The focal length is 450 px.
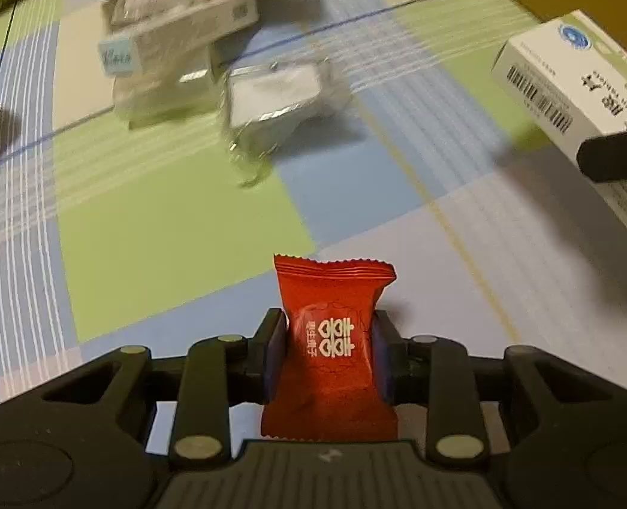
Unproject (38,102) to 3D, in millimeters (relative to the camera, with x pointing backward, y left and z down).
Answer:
(-310, 235, -122)

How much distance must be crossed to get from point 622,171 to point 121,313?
9.83 inches

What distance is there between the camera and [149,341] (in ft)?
0.74

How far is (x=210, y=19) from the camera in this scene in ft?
0.89

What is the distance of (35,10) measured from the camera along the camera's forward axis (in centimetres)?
37.2

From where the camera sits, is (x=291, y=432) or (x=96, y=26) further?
(x=96, y=26)

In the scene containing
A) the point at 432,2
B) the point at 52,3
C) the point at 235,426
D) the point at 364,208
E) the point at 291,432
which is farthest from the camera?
the point at 52,3

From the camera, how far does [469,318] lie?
220 mm

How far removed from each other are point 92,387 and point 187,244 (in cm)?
16.8

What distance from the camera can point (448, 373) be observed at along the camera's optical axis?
0.09 metres

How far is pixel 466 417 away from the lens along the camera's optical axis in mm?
70

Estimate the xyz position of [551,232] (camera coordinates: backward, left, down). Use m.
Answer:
(-0.236, -0.139, -0.011)

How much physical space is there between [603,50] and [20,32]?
1.688 feet

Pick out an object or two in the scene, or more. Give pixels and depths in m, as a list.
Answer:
- red candy packet (331, 351): 0.145 m
- checked tablecloth (172, 237): 0.251 m

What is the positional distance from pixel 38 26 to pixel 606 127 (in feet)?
1.62

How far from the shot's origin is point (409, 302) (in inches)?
8.91

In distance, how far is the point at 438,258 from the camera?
23.5 cm

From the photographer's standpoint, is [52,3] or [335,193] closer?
[335,193]
